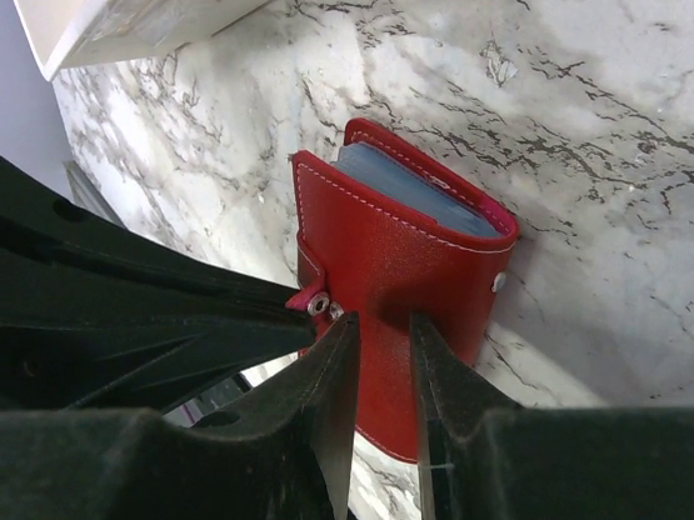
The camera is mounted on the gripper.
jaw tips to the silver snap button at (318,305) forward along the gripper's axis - 0.017 metres
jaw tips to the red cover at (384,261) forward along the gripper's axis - 0.011 metres
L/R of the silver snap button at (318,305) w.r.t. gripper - left
